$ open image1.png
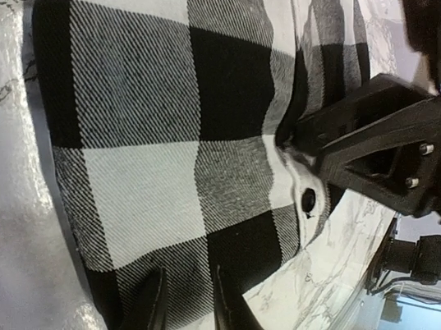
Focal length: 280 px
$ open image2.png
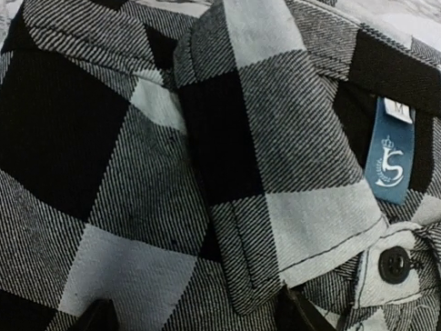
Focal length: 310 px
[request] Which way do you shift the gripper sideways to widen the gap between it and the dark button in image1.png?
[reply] left
